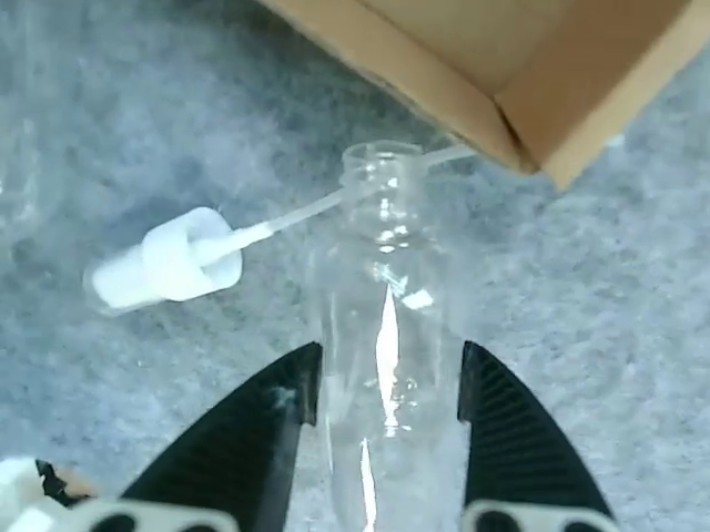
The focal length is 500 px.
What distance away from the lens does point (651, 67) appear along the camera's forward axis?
0.074m

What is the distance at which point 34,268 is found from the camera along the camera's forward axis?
162mm

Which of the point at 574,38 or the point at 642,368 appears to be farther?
the point at 642,368

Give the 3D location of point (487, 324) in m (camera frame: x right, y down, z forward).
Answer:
(0.036, 0.017, 0.149)

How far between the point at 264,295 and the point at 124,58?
0.243 ft

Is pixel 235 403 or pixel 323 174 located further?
pixel 323 174

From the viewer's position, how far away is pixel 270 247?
14.6 centimetres

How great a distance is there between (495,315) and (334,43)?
91 millimetres

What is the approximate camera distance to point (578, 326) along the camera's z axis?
145 millimetres

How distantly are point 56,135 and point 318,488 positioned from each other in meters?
0.152

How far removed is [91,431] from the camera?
0.653ft

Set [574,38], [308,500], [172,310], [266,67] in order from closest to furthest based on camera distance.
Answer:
[574,38]
[266,67]
[172,310]
[308,500]

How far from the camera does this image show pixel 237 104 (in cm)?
12.8

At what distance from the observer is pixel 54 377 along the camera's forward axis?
18.7 centimetres

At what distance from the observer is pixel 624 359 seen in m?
0.148

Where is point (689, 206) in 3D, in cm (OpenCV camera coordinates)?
(8.0, -1.5, 12.5)

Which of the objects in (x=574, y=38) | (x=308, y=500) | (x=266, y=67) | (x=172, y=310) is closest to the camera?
(x=574, y=38)

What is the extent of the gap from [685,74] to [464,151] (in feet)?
0.168

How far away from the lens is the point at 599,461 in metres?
0.169

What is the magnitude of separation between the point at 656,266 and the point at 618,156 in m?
0.033

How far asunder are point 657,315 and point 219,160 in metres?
0.128

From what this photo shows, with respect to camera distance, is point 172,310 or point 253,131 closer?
point 253,131

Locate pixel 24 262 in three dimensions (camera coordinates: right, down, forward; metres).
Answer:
(-0.110, -0.001, 0.161)
